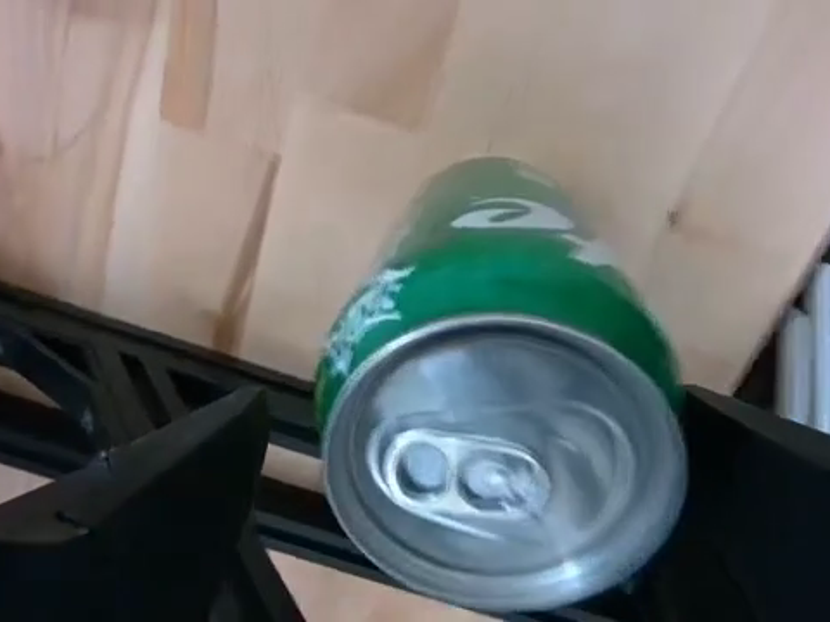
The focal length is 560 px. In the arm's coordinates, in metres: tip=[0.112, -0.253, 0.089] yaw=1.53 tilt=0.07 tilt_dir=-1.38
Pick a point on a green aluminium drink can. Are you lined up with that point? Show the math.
Green aluminium drink can: pixel (498, 346)
Spot straight below the gripper: (475, 413)
Gap right in the image: about 0.003 m
Gap up in the image: about 0.025 m
Image right, in the arm's axes = (cos(yaw), sin(yaw)) = (cos(1.53), sin(1.53)) = (0.041, 0.999)
Image up, in the arm's axes = (-sin(yaw), cos(yaw)) = (-0.999, 0.041)
Move = gap right * image right + gap up * image up = 0.003 * (0.041, 0.999) + 0.025 * (-0.999, 0.041) = (-0.025, 0.004) m
Target = tip + move = (0.112, -0.253) + (-0.025, 0.004) = (0.087, -0.249) m
Distance to move = sqrt((-0.025)^2 + 0.004^2) = 0.025 m
Lined up (within 0.02 m)? 0.025 >= 0.02, so no
